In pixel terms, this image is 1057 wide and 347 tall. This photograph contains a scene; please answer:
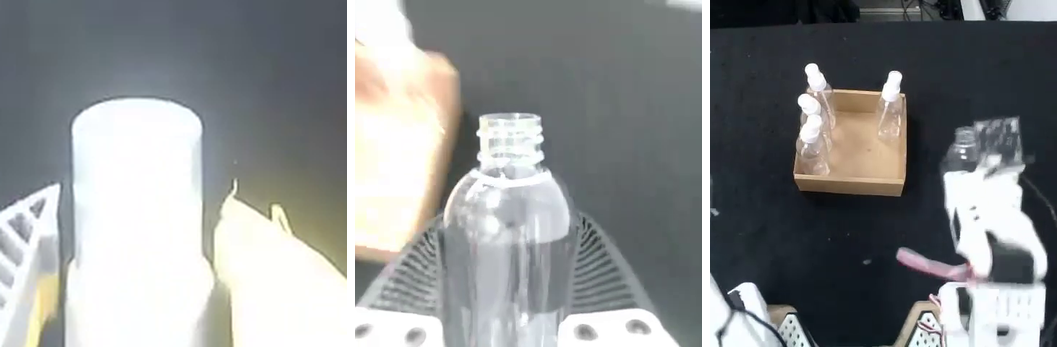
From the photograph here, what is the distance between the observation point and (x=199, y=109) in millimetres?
392

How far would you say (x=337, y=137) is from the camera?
0.403 meters

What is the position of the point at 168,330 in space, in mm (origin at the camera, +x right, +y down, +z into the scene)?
(-1, 24, 125)

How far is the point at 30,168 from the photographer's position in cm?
35.7

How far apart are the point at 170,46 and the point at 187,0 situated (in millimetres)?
33

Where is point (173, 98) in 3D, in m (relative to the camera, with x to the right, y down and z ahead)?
(0.000, -0.037, 0.391)

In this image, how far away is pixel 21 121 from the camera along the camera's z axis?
0.367 metres

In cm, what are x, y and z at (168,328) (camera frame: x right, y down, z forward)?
(-0.1, 2.3, 12.5)

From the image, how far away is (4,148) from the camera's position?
14.11 inches

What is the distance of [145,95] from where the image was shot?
15.26 inches

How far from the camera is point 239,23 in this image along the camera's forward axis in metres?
0.422

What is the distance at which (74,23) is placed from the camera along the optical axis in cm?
39.8

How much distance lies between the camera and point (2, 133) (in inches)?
14.24

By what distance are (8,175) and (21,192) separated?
1.0 centimetres
